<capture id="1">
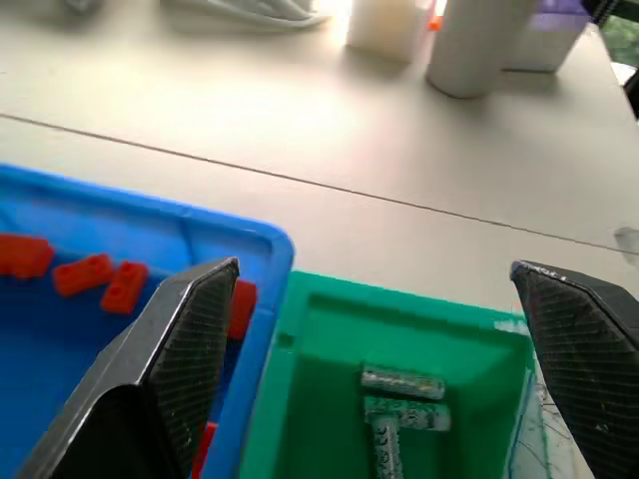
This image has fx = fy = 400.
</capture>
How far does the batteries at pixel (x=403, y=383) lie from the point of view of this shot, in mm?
209
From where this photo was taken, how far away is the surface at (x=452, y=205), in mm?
320
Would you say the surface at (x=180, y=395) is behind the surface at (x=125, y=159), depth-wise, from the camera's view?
No
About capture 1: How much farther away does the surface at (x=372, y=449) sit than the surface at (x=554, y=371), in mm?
122
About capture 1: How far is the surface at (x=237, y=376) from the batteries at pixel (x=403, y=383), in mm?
95
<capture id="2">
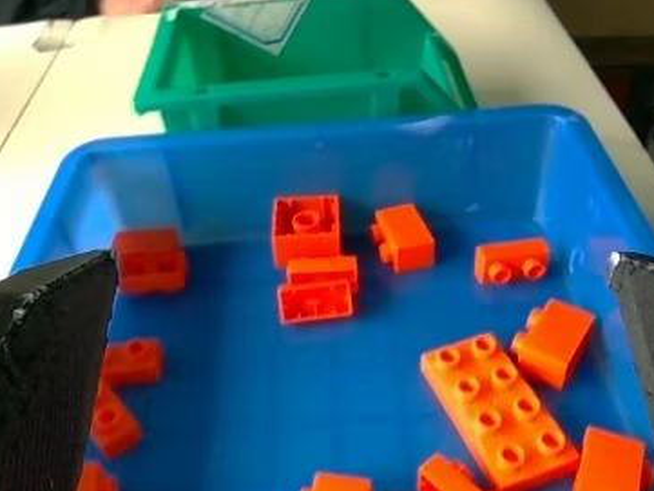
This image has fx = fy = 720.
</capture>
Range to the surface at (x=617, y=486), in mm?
224
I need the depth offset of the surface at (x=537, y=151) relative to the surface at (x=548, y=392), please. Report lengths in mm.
65
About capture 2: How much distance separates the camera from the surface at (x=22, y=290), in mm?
73
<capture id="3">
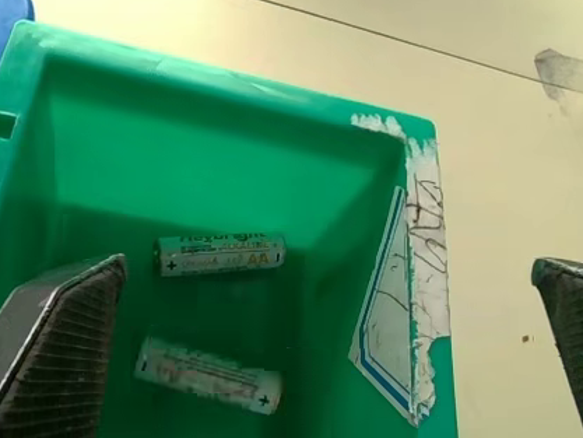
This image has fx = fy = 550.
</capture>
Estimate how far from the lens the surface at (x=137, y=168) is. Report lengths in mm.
173
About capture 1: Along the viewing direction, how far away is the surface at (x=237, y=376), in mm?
161
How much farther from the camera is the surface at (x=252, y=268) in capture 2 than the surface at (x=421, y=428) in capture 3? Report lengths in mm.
207
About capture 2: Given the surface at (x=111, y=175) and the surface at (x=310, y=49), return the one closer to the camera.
surface at (x=111, y=175)
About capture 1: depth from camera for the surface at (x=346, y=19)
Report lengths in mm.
467
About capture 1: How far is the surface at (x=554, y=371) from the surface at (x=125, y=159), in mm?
303
